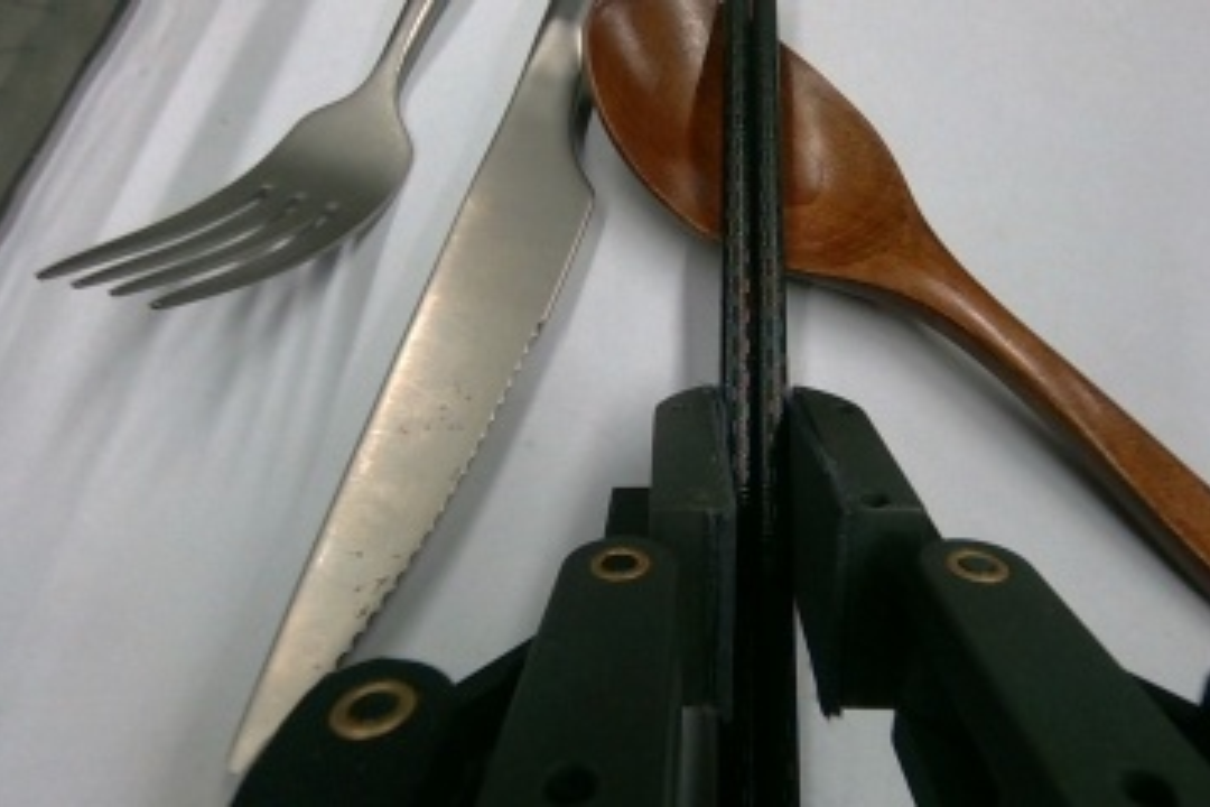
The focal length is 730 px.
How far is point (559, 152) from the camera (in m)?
0.13
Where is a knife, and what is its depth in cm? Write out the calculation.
Location: (522, 216)
Opposite edges: (390, 377), (488, 420)
Size in the image = sqrt((488 - 390)**2 + (420 - 377)**2) = 107 px
Physical size ~ 1.7 cm
Distance = focal length * physical size / size in the image = 730 * 1.7 / 107 = 11.6 cm
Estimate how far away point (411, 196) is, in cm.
13.1
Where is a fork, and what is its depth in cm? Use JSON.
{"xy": [314, 193], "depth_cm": 12.5}
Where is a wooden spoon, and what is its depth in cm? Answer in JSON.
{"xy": [865, 247], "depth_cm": 11.4}
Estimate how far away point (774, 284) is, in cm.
9.9
